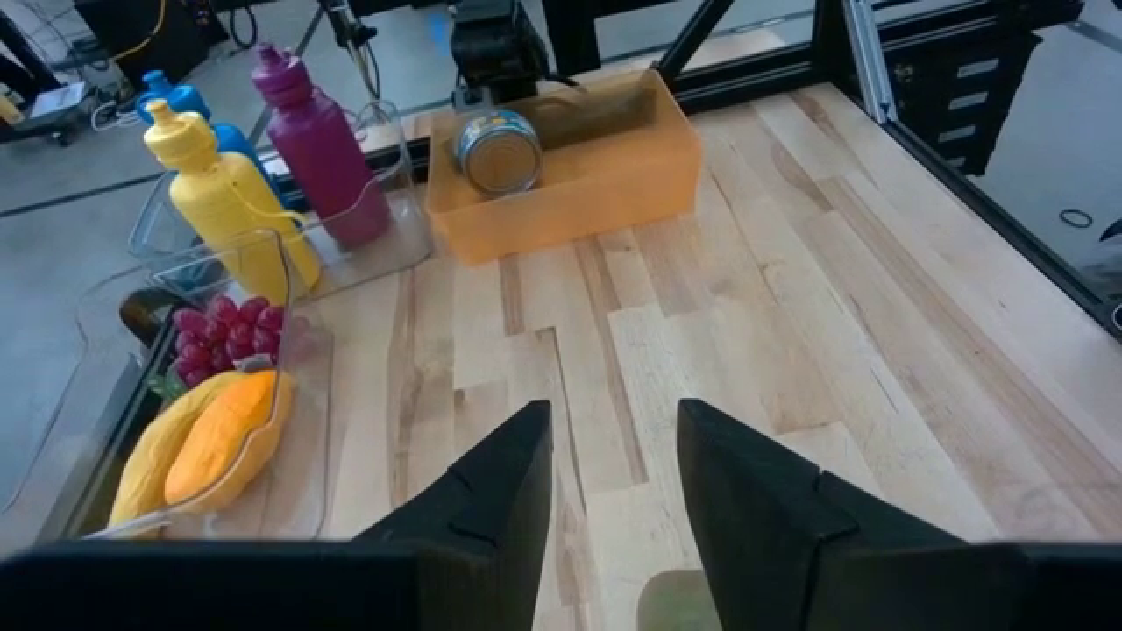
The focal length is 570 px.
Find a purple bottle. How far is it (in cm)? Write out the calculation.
Location: (309, 130)
Endpoints: (282, 159), (348, 126)
Size in pixels = √((348 − 282)² + (159 − 126)²) = 74 px
Actual size ≈ 6.9 cm
Distance = focal length × actual size ÷ size in pixels = 570 × 6.9 ÷ 74 = 53.1 cm
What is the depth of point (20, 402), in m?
1.934
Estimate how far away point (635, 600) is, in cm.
31.8
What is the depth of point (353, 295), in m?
0.554
